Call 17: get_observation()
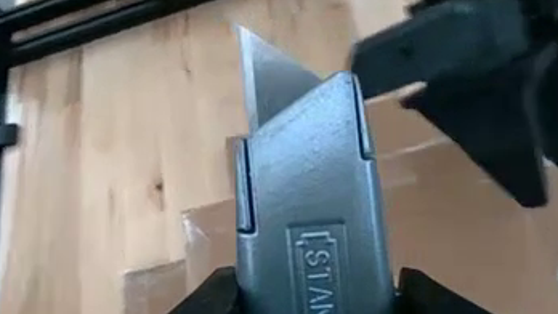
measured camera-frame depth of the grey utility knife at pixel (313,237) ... 9.2 centimetres.
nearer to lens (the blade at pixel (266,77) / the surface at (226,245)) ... The blade at pixel (266,77).
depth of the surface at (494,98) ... 22.3 centimetres.
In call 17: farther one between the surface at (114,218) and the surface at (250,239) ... The surface at (114,218).
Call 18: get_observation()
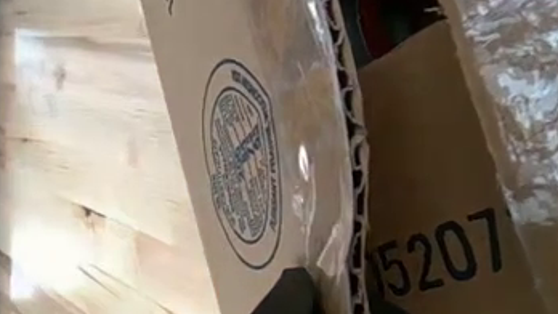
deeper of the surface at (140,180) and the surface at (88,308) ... The surface at (88,308).
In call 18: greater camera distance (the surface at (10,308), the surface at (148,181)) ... The surface at (10,308).
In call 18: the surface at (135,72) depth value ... 35.8 centimetres.
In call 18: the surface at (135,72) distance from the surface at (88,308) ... 19.9 centimetres.
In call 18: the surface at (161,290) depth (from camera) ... 34.7 centimetres.
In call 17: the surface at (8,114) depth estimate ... 58.9 centimetres.
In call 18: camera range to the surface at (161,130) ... 34.1 centimetres.
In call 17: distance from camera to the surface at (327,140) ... 9.7 centimetres.
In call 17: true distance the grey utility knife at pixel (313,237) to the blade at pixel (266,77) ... 3.6 centimetres.
